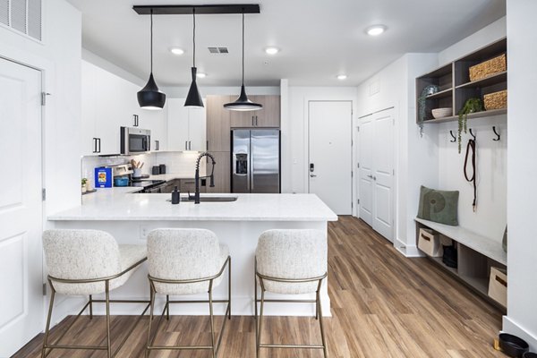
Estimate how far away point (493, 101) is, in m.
2.75
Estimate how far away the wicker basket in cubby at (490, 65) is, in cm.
282.2
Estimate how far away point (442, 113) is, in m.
3.55
